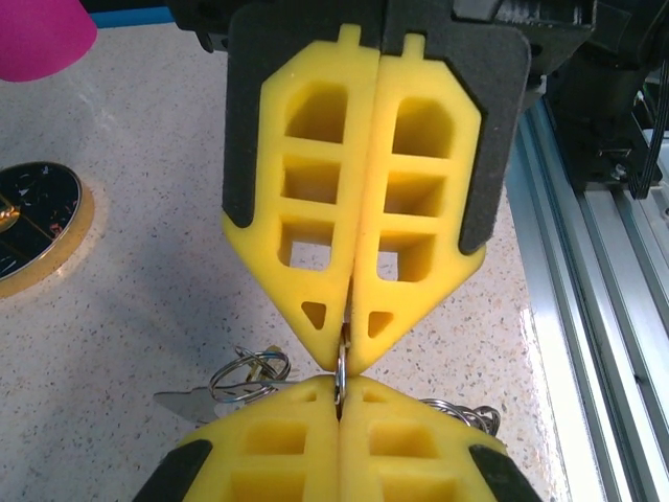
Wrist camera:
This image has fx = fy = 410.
What's the distance to the spot at column 632, row 416 from the camera position? Roughly 25.1 centimetres.
Camera distance of the spot at column 253, row 374? Approximately 28.8 centimetres.
What distance is the spot at column 65, row 339 from the camera at? Roughly 32.7 centimetres.
Do you think the spot at column 132, row 63 or the spot at column 85, row 372 is closer to the camera? The closer one is the spot at column 85, row 372.
What's the range from the camera to the spot at column 67, row 429? Looks like 28.7 centimetres.
For this image, determine the depth of the spot at column 642, row 313. Approximately 28.6 centimetres.
